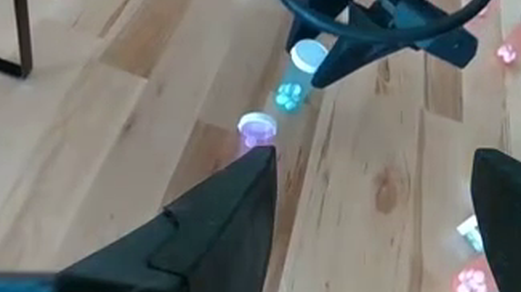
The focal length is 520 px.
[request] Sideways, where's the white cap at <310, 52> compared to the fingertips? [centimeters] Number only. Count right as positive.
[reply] -3.0
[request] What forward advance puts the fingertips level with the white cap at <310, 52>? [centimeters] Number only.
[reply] 26.6
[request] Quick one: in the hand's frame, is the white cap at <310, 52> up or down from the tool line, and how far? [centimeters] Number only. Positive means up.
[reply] -5.2
